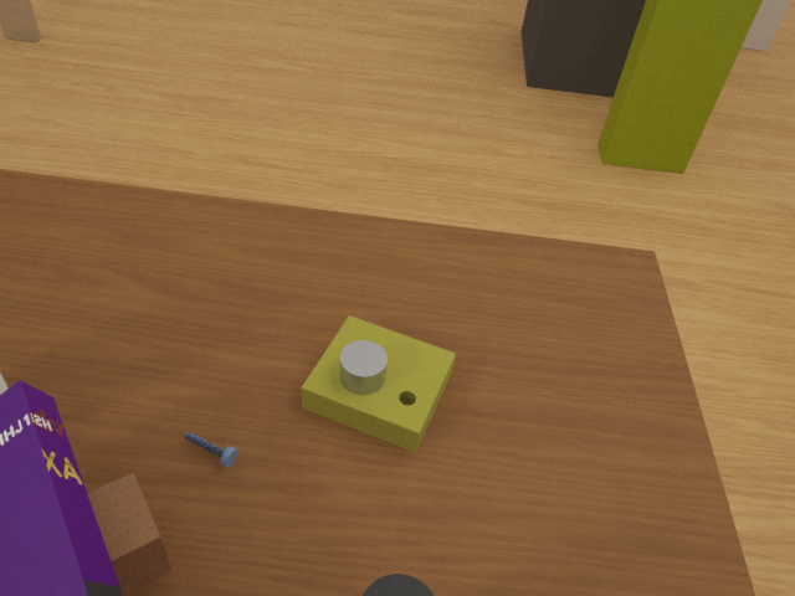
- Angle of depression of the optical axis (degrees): 44°
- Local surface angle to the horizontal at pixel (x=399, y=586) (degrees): 0°
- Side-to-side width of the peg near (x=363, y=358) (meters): 0.030m
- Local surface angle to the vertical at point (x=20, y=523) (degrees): 64°
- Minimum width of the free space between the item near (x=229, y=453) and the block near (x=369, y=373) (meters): 0.052m
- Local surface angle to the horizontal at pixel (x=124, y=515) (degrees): 0°
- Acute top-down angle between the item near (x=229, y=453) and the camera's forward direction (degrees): 68°
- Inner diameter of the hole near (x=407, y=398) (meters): 0.011m
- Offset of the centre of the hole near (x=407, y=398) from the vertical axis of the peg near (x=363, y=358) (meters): 0.033m
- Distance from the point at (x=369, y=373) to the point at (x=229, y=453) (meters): 0.096m
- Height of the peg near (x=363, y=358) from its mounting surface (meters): 0.019m
